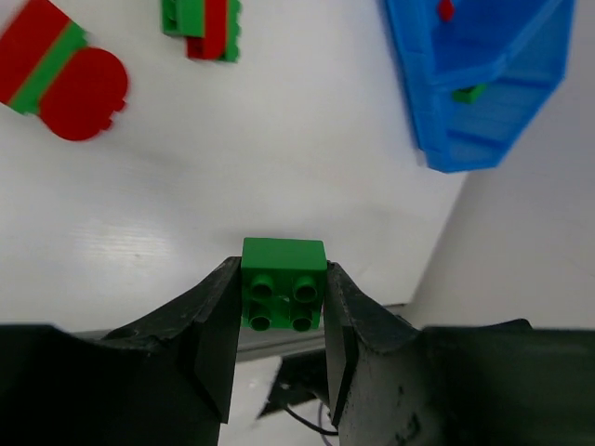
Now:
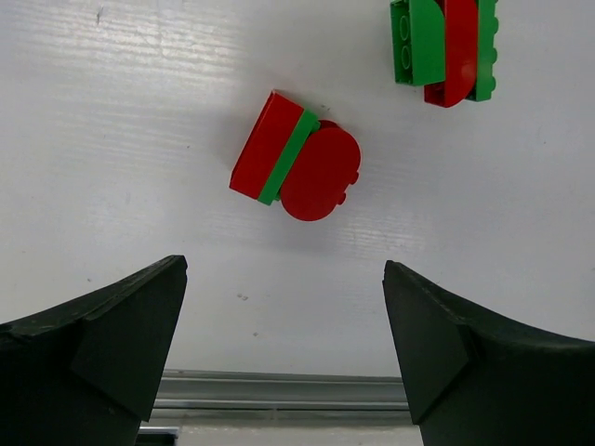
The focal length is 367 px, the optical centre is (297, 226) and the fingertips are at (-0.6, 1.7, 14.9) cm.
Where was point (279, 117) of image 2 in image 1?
[40, 17]
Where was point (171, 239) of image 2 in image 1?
out of view
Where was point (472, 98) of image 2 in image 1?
[223, 59]
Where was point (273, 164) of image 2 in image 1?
[31, 69]
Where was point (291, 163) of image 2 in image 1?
[54, 74]
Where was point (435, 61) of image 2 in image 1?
[196, 17]
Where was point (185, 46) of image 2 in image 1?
out of view
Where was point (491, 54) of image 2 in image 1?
[234, 28]
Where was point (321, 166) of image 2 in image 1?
[87, 85]
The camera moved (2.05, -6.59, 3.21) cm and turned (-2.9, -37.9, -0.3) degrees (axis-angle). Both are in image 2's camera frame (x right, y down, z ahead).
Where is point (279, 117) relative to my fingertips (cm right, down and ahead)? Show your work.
In image 1: (40, 17)
Lens distortion: small
With the camera's turn undone = (40, 17) rotated by (2.9, 37.9, 0.3) degrees = (314, 32)
Shift in y = 32 - 117 = -85 px
Pixels from centre = 32 - 226 = -194 px
Depth = (focal length * move down - pixels from centre * move ahead) / shift = (367 * (-6.59) - (-194) * 3.21) / (-85) = (-2418.53 - (-622.74)) / (-85) = -1795.79 / (-85) = 21.1 cm
Right of the camera = (x - centre x) * depth / focal length = (279 - 297) * 21.1 / 367 = -1.0 cm
Down from the camera = (y - centre y) * depth / focal length = (117 - 226) * 21.1 / 367 = -6.3 cm
From the fingertips = (right, down, depth) - fingertips = (-1.0, -6.3, 21.1) - (-0.6, 1.7, 14.9) = (-0.4, -8.0, 6.2) cm
Between the fingers? no
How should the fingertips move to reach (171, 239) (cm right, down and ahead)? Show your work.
In image 1: out of view, so can't triangulate
Estimated depth ~ 27.2 cm
Right of the camera = (x - centre x) * depth / focal length = (171 - 297) * 27.2 / 367 = -9.3 cm
Down from the camera = (y - centre y) * depth / focal length = (239 - 226) * 27.2 / 367 = 1.0 cm
From the fingertips = (right, down, depth) - fingertips = (-9.3, 1.0, 27.2) - (-0.6, 1.7, 14.9) = (-8.7, -0.7, 12.3) cm
Between the fingers? no
